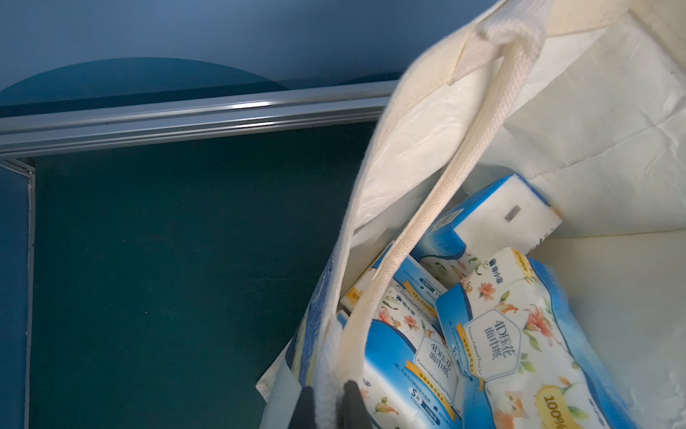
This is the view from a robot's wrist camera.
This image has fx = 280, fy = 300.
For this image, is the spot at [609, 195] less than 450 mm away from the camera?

Yes.

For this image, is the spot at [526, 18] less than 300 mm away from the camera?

Yes.

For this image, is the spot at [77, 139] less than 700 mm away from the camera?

Yes.

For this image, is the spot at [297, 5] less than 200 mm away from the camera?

No.

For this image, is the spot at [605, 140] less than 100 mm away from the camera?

No.

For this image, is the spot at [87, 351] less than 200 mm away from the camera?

No.

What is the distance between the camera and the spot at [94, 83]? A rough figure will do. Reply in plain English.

Its depth is about 308 mm.

